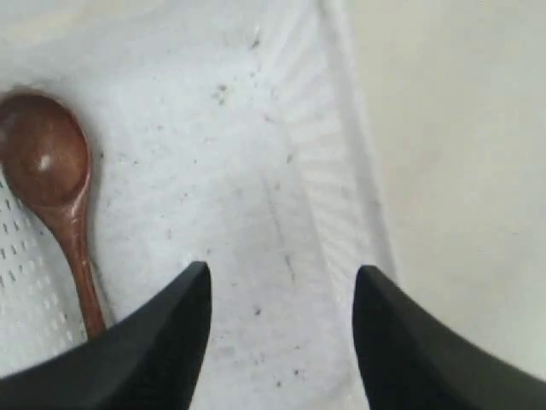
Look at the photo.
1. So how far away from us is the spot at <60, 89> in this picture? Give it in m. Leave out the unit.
0.189
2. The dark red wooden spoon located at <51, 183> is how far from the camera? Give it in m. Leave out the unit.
0.180
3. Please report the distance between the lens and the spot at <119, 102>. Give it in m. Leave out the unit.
0.192
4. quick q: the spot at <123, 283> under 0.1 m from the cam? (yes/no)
No.
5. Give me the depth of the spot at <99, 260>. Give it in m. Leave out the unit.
0.201
